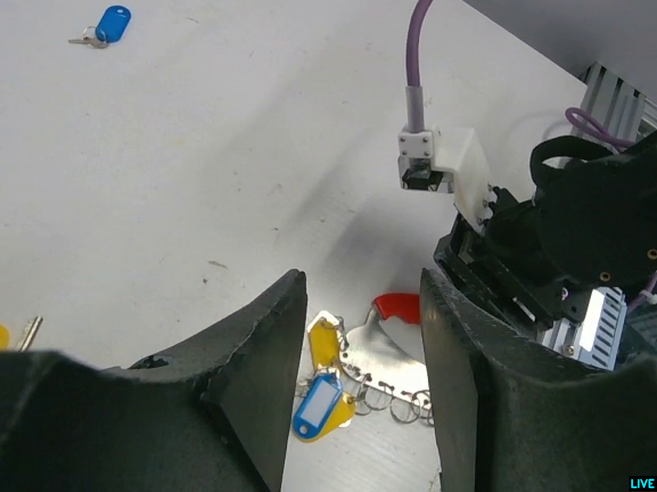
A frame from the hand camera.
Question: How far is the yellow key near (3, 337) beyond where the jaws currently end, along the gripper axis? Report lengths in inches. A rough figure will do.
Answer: 2 in.

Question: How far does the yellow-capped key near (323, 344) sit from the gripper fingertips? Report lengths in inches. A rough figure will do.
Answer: 9 in.

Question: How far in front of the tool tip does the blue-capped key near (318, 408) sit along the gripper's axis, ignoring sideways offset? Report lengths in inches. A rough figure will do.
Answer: 1 in.

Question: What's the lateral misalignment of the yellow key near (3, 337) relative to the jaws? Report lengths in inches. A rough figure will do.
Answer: 9 in left.

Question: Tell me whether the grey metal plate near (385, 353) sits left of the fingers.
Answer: No.

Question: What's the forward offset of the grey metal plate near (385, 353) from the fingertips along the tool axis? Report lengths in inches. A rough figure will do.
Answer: 3 in.

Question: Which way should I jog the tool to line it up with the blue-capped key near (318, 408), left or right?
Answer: Left.

